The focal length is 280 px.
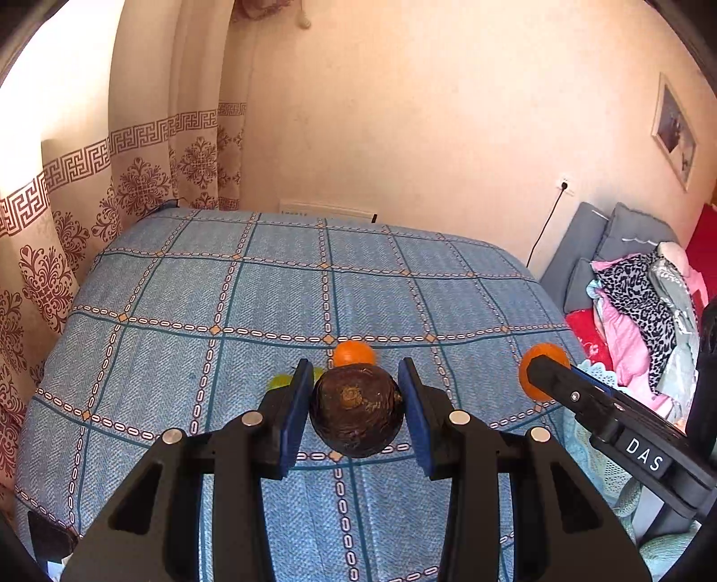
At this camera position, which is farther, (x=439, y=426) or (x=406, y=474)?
(x=406, y=474)

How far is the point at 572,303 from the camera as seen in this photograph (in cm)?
119.5

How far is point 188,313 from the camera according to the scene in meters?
0.28

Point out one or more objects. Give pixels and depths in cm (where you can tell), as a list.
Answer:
- dark brown round fruit (356, 412): 9.7 cm
- blue checked cloth (224, 291): 31.1 cm
- small green fruit (279, 381)

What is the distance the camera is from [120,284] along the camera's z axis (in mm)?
270

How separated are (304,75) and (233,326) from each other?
95.4cm

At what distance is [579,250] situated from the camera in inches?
45.69

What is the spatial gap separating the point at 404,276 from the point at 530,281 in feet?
0.95

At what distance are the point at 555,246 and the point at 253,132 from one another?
5.467ft

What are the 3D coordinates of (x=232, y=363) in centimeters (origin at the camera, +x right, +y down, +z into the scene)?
(-12.1, 6.8, 24.8)

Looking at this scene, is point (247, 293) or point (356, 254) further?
point (356, 254)

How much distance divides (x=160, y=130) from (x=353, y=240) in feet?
1.49

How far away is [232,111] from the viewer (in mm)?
751

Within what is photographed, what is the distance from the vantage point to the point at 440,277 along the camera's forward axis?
0.44 meters

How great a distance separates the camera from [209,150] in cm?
56.8

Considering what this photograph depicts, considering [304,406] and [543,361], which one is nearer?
[304,406]

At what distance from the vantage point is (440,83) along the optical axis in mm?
785

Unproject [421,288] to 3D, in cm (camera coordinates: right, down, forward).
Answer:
(9.8, -1.0, 40.3)
